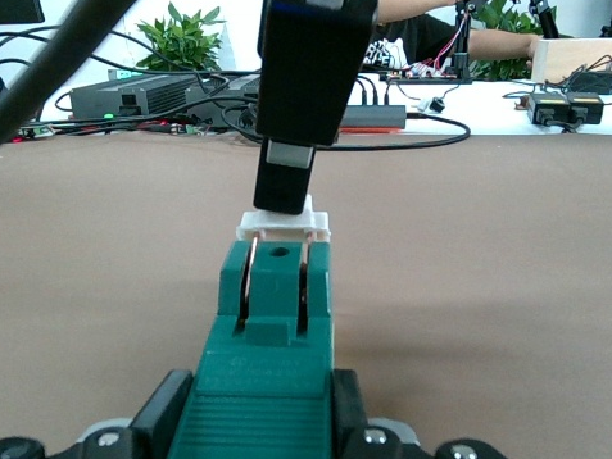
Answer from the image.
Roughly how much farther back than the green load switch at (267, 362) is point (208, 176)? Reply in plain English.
Relative to the green load switch at (267, 362), point (208, 176) is further back by 310 millimetres.
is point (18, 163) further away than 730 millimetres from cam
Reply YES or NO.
NO
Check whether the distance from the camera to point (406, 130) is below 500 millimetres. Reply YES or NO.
NO
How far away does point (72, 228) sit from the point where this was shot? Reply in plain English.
Point (72, 228) lies at roughly 355 millimetres from the camera.
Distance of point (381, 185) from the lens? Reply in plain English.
From the viewpoint of this photo, point (381, 185) is 431 millimetres away.
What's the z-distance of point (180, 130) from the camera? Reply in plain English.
The distance from the camera to point (180, 130) is 654 millimetres.
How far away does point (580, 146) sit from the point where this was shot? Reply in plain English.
Point (580, 146) is at a depth of 535 millimetres.
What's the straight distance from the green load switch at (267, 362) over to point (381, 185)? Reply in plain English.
Taking depth into account, the green load switch at (267, 362) and point (381, 185) are 294 millimetres apart.
